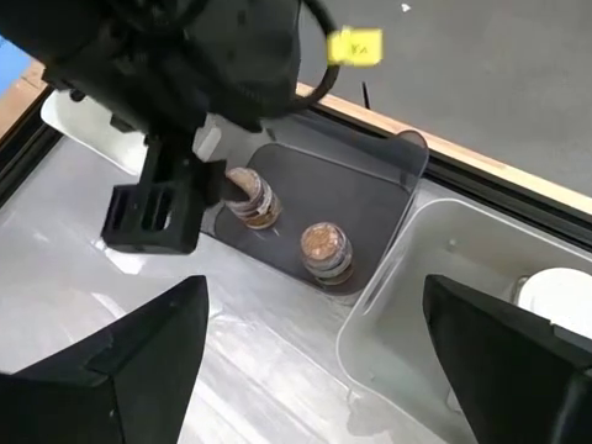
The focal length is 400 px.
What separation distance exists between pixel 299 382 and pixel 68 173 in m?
0.397

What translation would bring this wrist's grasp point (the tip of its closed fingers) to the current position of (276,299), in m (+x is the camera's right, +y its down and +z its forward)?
(-0.025, 0.053, 0.262)

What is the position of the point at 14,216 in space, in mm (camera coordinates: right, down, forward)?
(-366, -7, 504)

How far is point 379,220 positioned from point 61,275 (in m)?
0.359

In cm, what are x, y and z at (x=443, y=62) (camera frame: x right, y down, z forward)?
(52.2, -56.6, 143.2)

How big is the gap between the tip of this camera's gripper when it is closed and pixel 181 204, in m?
0.118

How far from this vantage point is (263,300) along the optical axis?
374 mm

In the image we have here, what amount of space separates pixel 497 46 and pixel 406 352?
1.423 meters

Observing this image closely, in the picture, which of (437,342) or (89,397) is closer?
(89,397)

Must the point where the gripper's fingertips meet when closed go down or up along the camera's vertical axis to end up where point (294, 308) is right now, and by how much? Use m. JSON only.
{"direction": "down", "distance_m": 0.060}

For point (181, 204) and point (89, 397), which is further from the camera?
point (181, 204)

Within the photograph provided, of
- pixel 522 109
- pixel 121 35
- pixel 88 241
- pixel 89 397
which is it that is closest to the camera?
pixel 89 397

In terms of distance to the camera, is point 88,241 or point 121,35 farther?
point 88,241

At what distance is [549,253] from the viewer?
0.259 metres

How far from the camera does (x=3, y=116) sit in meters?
0.578

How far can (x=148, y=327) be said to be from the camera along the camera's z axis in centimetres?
7.3

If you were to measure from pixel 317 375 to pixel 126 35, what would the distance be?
0.283m

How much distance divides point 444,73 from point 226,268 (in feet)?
4.273

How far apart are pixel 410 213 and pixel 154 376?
327mm

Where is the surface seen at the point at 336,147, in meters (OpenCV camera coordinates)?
(0.041, -0.077, 0.417)

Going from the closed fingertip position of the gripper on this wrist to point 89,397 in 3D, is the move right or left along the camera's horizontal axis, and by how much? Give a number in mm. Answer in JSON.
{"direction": "left", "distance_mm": 34}

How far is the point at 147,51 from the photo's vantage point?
172 millimetres

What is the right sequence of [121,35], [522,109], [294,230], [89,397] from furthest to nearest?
[522,109] → [294,230] → [121,35] → [89,397]

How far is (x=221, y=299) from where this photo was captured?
15.19 inches

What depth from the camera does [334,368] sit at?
1.099 feet

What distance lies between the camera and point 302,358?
0.345 metres

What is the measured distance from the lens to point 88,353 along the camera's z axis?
6.3 cm
